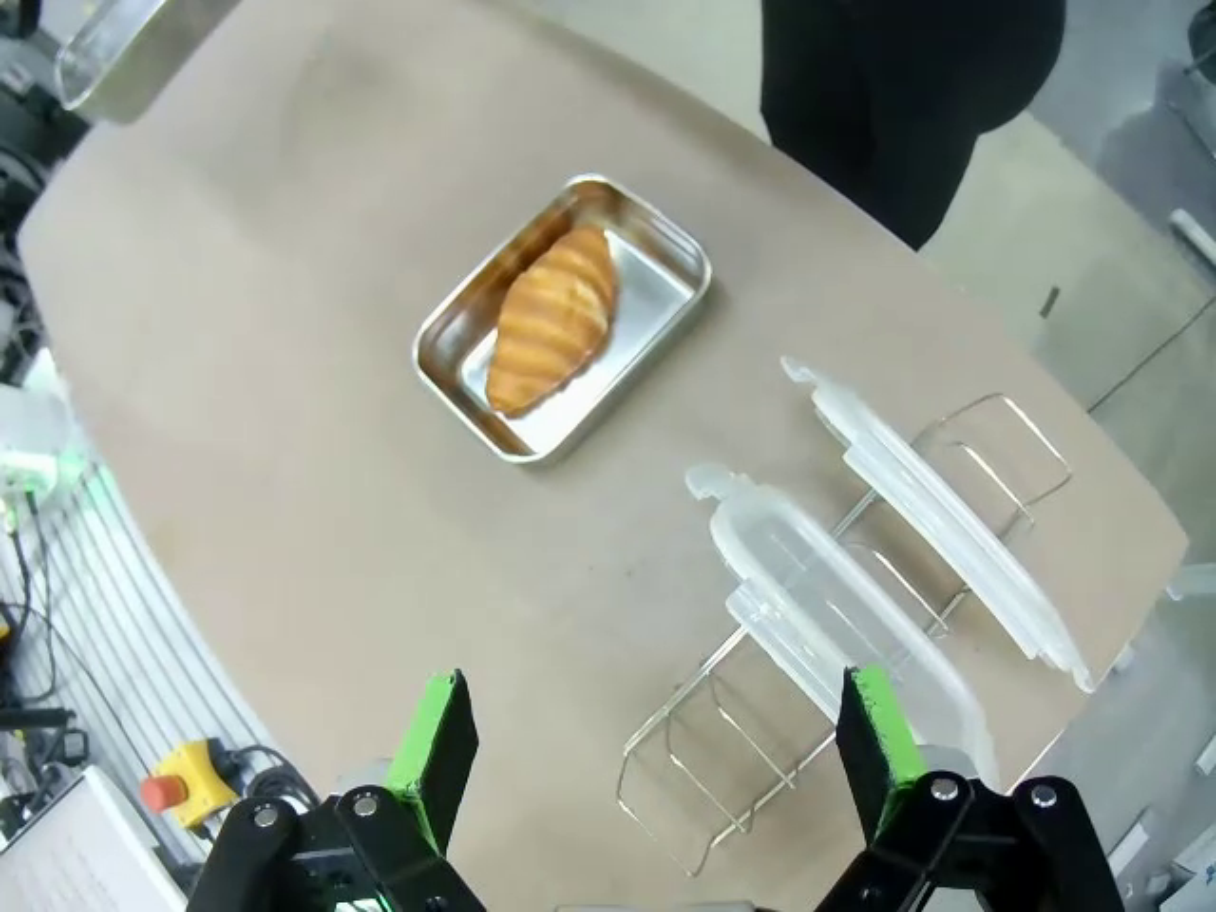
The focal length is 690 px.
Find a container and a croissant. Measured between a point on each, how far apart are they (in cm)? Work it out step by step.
Container: at (665, 270), depth: about 47.1 cm
Croissant: at (559, 308), depth: about 43.8 cm
Difference in the image plane: about 8.1 cm
Depth difference = 47.1 - 43.8 = 3.3 cm
Distance = sqrt(difference in the image plane^2 + depth difference^2) = sqrt(8.1^2 + 3.3^2) = 8.7 cm
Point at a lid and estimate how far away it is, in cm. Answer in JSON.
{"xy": [783, 608], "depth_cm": 26.7}
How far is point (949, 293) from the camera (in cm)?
43.8
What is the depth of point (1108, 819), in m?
1.017
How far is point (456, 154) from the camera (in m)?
0.527
